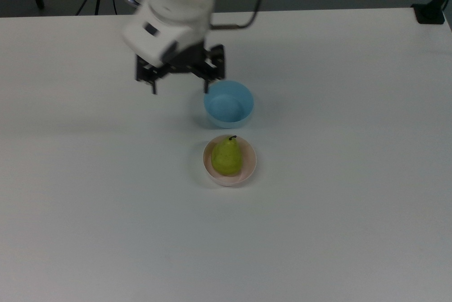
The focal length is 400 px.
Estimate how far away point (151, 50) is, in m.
0.519
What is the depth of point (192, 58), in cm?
59.9
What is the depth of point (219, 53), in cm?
63.3
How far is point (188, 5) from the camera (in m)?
0.495
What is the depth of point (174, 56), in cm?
58.8
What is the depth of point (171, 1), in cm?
48.9
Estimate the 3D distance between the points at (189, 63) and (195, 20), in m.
0.094
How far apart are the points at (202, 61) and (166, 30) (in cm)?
13.2
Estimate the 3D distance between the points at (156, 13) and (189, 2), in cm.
5.0
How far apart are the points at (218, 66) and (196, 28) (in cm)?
12.6
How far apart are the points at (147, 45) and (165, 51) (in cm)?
2.6
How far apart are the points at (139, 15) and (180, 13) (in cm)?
6.1
